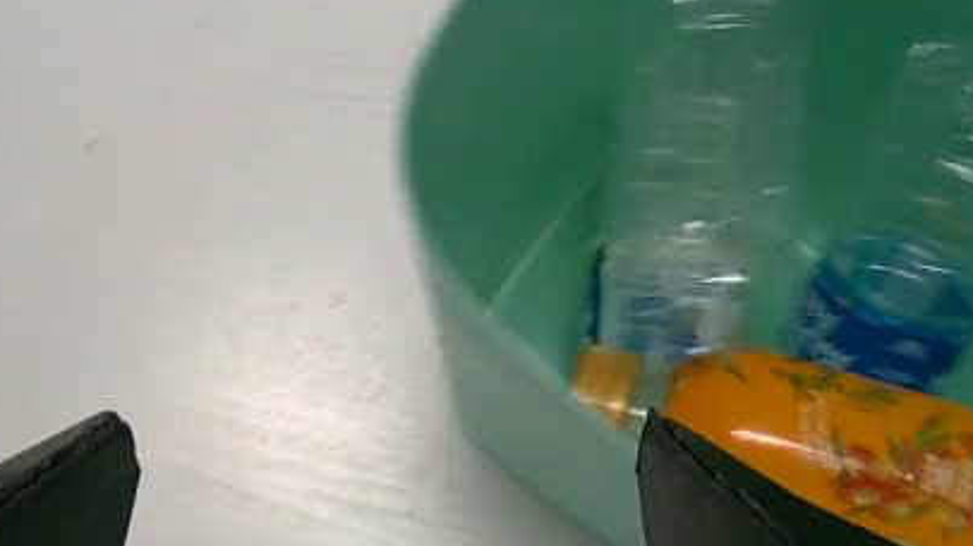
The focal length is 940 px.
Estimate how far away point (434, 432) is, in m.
0.44
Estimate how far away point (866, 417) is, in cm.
28.9
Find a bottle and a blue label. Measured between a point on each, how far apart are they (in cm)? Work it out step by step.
Bottle: at (708, 118), depth ~ 35.3 cm
Blue label: at (842, 334), depth ~ 32.5 cm
Gap in the image plane ~ 9.0 cm
Depth gap = 35.3 - 32.5 = 2.8 cm
Straight-line distance = sqrt(gap in the image plane**2 + depth gap**2) = sqrt(9.0**2 + 2.8**2) = 9.4 cm
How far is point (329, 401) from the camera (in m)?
0.45
